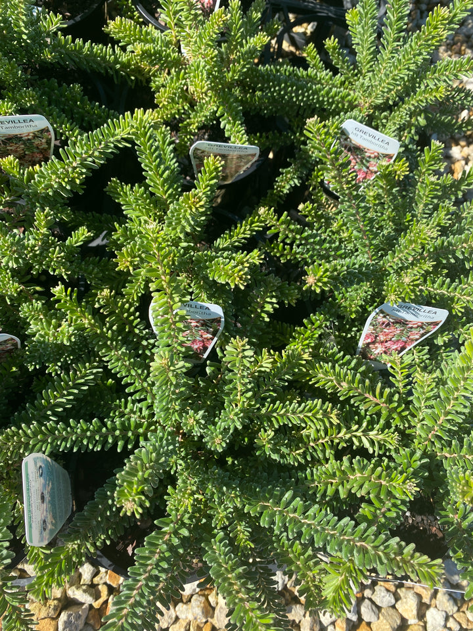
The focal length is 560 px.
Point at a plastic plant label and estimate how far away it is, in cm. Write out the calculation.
Position in the image: (45, 498)
Edge pixels: (42, 453), (45, 545)
Apparent size = √((45 - 42)² + (545 - 453)²) = 92 px
Real size ≈ 7.3 cm
Distance = focal length × real size / apparent size = 560 × 7.3 / 92 = 44.4 cm
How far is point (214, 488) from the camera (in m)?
0.466
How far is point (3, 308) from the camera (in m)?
0.545
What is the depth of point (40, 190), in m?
0.507
